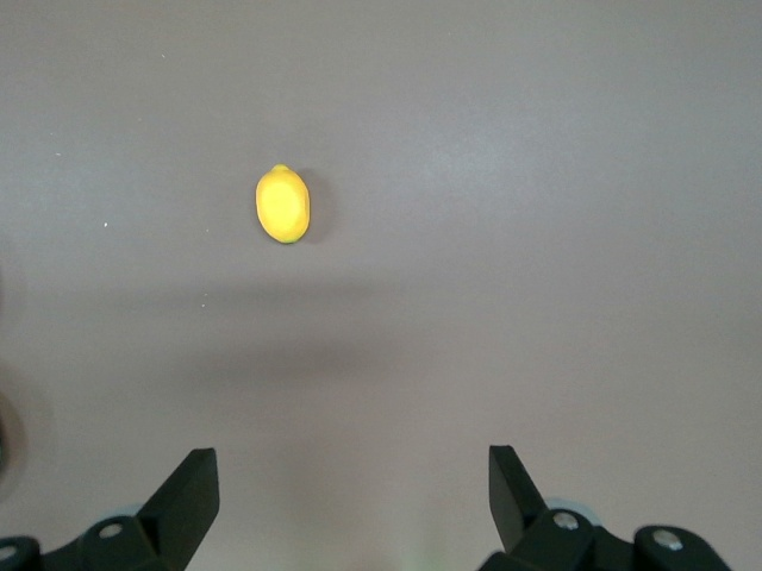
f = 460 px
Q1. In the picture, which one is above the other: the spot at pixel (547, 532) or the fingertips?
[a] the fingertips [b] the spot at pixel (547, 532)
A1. a

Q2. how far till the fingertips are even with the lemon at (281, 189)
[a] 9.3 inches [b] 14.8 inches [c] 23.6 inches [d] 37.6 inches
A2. b

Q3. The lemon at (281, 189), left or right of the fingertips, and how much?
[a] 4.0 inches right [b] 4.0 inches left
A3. b

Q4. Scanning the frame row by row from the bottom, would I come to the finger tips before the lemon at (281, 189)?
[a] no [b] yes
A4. b

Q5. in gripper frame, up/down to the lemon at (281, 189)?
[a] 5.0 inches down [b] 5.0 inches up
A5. b

